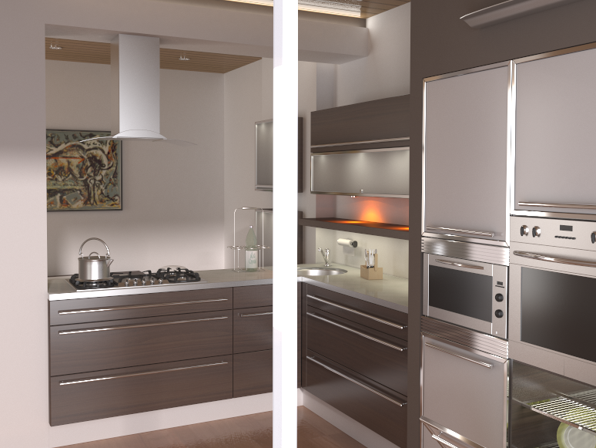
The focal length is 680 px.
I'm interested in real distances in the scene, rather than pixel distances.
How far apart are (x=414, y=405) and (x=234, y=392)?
143 cm

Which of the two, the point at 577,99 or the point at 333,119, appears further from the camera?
the point at 333,119

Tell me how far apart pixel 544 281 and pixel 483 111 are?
2.54ft

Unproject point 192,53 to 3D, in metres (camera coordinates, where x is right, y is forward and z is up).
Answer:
(-0.97, 6.24, 1.56)

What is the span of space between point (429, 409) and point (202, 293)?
163cm

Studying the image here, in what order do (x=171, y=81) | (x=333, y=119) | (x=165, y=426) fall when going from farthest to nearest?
(x=171, y=81) > (x=333, y=119) > (x=165, y=426)

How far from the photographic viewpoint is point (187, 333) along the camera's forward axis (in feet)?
14.0

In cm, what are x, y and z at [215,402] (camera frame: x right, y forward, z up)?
(-53, 446, -115)

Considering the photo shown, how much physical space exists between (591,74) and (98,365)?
10.1 feet

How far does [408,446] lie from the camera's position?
348 cm

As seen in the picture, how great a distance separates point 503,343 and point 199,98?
205 inches

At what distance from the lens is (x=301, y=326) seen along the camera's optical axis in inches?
183

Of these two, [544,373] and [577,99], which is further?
[544,373]

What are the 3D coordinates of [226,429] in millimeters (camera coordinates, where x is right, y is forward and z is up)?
(-448, 4313, -1275)

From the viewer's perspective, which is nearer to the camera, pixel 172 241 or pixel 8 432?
pixel 8 432

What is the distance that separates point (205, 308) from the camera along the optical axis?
170 inches

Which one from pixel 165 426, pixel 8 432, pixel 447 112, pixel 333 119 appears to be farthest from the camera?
pixel 333 119

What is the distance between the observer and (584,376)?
247 cm

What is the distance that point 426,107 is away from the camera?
326 cm

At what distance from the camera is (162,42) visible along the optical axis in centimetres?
438

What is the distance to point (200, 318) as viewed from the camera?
4266 millimetres

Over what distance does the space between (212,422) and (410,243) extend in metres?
1.91

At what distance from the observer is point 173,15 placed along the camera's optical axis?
165 inches
